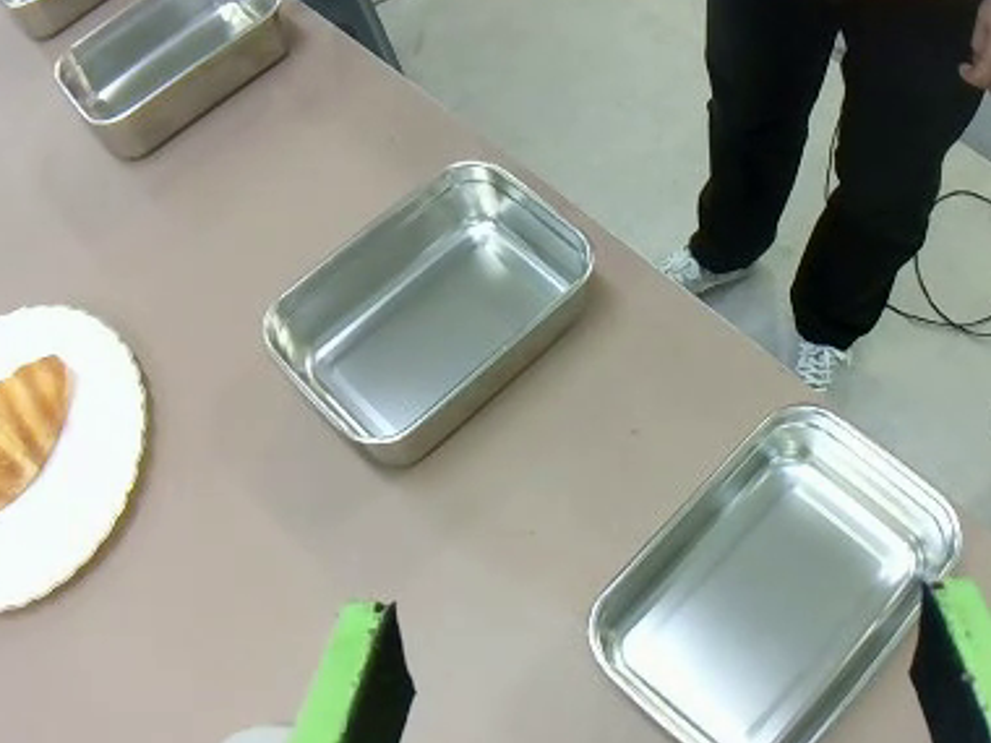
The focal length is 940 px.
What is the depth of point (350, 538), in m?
0.53
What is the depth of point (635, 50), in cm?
194.4
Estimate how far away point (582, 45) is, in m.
1.95
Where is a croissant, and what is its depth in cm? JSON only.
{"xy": [3, 434], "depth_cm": 51.8}
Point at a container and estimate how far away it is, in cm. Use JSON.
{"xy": [770, 598], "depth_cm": 48.5}
